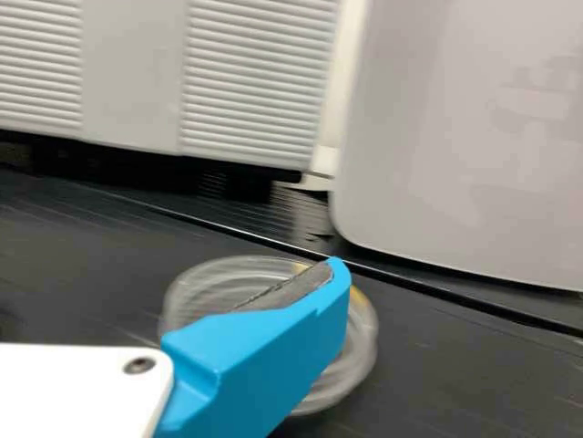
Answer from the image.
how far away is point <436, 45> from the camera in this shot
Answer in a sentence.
The scene depth at point <436, 45> is 0.237 m.
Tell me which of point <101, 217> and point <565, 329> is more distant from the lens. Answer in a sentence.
Checking point <101, 217> against point <565, 329>, the farther from the camera turns out to be point <101, 217>.
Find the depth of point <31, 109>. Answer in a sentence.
The camera is separated from point <31, 109> by 0.352 m.
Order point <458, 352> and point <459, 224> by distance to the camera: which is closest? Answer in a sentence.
Of point <458, 352> and point <459, 224>, the lower depth value goes to point <458, 352>.
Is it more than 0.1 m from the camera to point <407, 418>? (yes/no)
yes
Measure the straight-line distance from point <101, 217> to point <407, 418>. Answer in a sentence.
The vector from point <101, 217> to point <407, 418> has a length of 0.246 m.
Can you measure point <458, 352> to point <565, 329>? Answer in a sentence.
Measured in 3D, the distance from point <458, 352> to point <565, 329> is 0.094 m.
